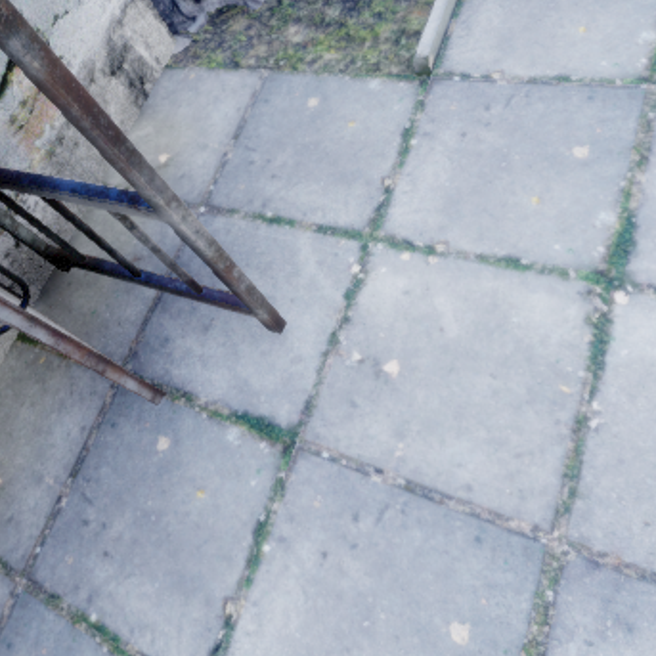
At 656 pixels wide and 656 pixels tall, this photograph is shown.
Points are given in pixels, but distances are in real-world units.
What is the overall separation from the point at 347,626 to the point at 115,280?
2012 millimetres

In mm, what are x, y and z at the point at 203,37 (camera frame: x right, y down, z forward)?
(-834, -1959, 3833)

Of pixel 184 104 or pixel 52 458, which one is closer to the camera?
pixel 52 458

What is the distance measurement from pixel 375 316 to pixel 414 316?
0.54 feet

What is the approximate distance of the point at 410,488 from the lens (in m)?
2.50

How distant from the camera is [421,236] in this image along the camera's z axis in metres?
2.87

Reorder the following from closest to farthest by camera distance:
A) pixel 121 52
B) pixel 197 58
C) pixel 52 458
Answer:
pixel 52 458
pixel 121 52
pixel 197 58

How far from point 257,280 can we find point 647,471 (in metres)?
1.73

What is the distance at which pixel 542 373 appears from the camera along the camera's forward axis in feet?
8.30

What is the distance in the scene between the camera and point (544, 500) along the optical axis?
2380mm

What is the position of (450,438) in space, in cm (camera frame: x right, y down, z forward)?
(45, 41, 253)

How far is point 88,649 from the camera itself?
259cm

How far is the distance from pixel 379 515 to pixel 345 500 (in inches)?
5.6

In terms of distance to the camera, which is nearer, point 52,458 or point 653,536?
point 653,536

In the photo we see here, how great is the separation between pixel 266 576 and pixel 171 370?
102 centimetres

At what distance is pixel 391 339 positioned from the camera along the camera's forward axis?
2735 millimetres

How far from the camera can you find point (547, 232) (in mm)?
2727

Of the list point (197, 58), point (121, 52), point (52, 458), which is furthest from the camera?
point (197, 58)

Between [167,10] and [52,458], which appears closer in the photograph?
[52,458]

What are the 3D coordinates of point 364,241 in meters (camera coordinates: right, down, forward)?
(0.16, -0.42, 2.94)

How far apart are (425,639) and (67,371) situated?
6.71 feet

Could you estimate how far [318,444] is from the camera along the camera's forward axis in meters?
2.65

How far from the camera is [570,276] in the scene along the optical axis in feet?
8.65
